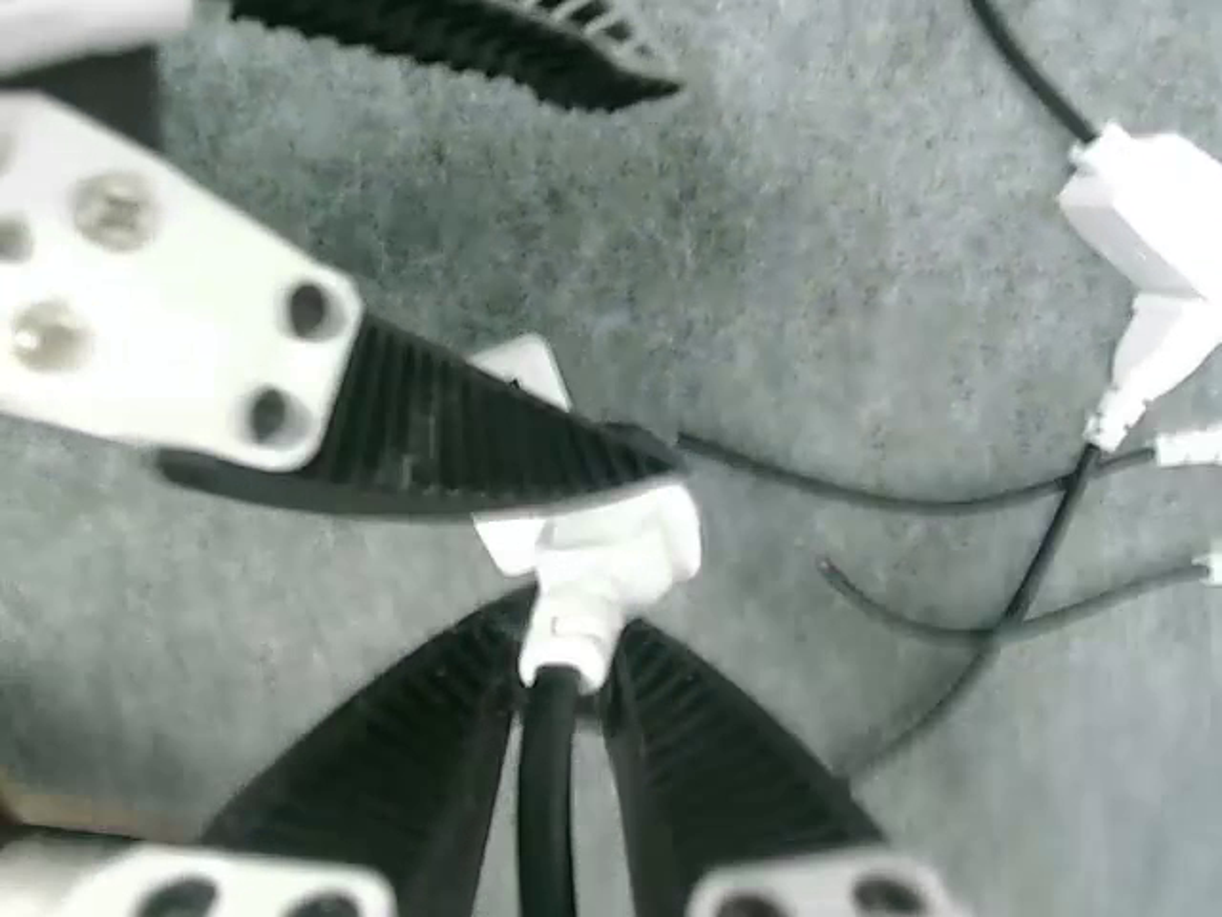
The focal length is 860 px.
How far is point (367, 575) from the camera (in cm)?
21.2
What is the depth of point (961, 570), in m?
0.23
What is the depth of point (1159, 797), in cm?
26.1
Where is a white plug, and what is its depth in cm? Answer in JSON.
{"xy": [1142, 195], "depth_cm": 18.6}
